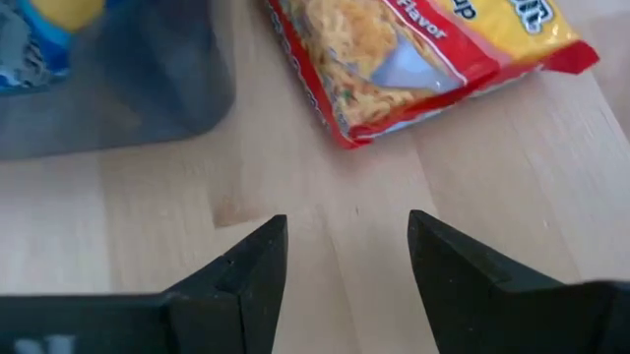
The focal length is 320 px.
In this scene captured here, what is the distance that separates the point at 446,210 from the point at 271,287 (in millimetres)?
89

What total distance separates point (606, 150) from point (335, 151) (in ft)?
0.396

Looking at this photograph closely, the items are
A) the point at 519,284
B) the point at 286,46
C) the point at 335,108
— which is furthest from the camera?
the point at 286,46

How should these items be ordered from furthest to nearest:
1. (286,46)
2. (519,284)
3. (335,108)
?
(286,46) > (335,108) > (519,284)

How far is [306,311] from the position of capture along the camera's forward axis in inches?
5.02

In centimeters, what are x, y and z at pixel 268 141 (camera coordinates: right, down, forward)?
(-2.1, -1.6, 14.6)

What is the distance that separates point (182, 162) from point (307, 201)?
0.060 metres

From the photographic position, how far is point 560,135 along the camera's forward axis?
0.143 m

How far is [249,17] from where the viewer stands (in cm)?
16.3

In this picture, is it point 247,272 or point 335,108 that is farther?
point 335,108

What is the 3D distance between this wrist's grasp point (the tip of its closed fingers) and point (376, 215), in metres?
0.032

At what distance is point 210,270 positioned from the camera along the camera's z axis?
2.63 inches

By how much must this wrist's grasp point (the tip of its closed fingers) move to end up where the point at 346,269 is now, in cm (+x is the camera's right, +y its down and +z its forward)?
(0.2, 2.0, 2.2)

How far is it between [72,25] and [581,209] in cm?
19.0

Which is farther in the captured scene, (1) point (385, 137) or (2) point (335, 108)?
(1) point (385, 137)

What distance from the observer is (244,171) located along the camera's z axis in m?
0.143

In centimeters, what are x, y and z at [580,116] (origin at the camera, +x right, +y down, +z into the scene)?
(12.2, -2.8, 14.5)

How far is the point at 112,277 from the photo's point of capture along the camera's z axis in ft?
0.435

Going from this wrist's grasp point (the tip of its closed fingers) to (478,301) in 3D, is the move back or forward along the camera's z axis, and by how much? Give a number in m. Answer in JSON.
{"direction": "back", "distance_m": 0.042}

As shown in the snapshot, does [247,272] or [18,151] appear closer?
[247,272]

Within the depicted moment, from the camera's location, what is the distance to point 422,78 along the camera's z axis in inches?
4.77

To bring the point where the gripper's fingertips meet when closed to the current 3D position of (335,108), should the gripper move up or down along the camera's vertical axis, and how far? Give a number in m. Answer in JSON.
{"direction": "up", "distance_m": 0.044}

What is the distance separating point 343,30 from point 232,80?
0.059 metres

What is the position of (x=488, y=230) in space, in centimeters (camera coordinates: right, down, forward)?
(7.3, 2.3, 13.4)

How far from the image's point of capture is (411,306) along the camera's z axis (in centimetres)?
12.7

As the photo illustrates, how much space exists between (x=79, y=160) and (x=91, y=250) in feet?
0.139

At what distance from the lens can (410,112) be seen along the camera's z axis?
0.123 meters
